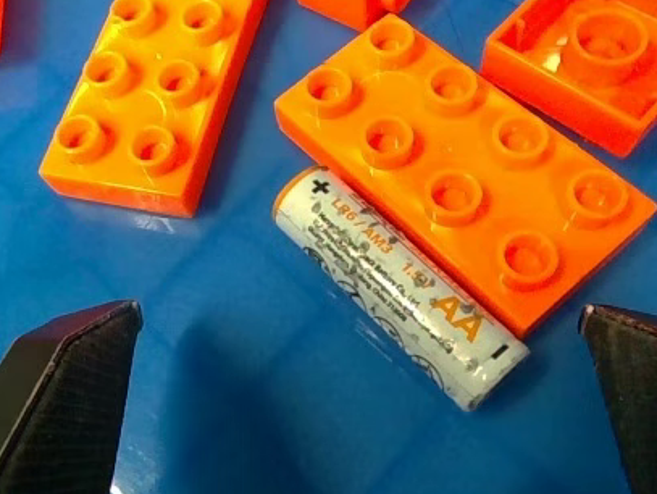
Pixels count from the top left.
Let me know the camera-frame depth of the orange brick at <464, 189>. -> 4.4 inches.
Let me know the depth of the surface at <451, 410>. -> 4.1 inches.
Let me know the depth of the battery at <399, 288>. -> 4.1 inches.
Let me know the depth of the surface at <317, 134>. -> 4.7 inches.
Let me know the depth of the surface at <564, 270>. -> 4.2 inches.
